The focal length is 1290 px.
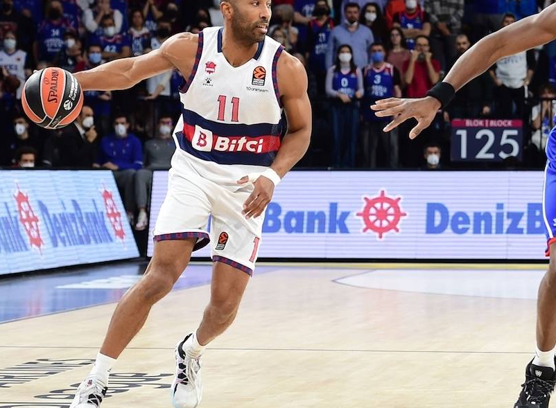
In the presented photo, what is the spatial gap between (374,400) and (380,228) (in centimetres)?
1039

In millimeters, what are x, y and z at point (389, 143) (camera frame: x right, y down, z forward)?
(1617, -876, 18691)

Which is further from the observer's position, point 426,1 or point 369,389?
point 426,1

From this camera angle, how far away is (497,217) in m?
17.2

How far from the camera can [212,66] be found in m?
6.72

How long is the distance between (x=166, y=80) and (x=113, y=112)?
0.97 m

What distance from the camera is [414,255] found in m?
17.4

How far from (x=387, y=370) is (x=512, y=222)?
365 inches

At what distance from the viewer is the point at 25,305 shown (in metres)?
12.3

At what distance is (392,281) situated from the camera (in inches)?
584

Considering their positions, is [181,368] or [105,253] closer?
[181,368]

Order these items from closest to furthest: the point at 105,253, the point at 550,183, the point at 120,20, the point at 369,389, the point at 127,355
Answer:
the point at 550,183 → the point at 369,389 → the point at 127,355 → the point at 105,253 → the point at 120,20

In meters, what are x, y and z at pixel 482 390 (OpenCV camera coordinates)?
(1.19, 1.08, 7.48)

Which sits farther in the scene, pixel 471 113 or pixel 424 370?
pixel 471 113

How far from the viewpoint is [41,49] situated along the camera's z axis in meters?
21.0

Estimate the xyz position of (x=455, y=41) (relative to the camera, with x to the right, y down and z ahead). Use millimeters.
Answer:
(2670, -2446, 19346)

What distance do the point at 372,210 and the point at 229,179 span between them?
10920 mm

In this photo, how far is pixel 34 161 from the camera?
18.3 meters

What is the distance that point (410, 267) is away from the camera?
1701 centimetres

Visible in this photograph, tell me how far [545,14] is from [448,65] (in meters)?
13.0

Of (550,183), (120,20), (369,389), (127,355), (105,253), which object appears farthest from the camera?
(120,20)

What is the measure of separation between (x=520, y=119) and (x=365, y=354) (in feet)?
31.4

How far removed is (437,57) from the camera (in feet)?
63.2
